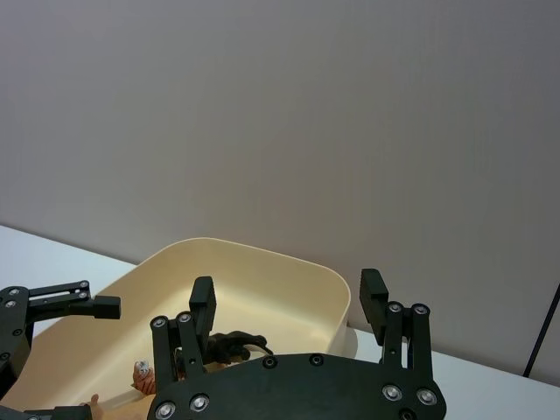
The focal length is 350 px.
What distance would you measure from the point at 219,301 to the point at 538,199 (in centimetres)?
36.0

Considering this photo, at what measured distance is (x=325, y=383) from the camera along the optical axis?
104 mm

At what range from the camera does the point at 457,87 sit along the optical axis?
25.0 cm

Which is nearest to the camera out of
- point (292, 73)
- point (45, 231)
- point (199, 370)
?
point (199, 370)

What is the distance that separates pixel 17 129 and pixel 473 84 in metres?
0.609

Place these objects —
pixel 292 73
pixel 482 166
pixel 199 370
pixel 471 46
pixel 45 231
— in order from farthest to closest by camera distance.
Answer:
pixel 45 231 → pixel 292 73 → pixel 482 166 → pixel 471 46 → pixel 199 370

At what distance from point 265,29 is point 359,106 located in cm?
10.3

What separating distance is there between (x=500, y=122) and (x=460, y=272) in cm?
13.9

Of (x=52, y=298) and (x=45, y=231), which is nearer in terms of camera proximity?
(x=52, y=298)

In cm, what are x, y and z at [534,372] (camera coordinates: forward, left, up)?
(32.8, -24.5, -15.6)

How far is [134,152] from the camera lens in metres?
0.435

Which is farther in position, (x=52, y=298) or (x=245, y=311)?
(x=245, y=311)

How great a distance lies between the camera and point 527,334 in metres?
0.314

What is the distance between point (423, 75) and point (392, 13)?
0.163 feet

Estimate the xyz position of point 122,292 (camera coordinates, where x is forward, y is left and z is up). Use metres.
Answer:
(0.386, 0.176, -0.093)

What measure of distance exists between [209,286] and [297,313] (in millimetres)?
271

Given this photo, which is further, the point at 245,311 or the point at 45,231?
the point at 45,231

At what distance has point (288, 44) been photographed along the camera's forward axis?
11.36 inches

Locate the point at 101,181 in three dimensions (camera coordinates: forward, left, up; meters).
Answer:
(0.493, 0.255, 0.041)

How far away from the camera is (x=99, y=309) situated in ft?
0.842

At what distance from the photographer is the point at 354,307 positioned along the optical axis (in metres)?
0.393

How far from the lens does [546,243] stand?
0.890 feet

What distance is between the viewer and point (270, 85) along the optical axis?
313 millimetres
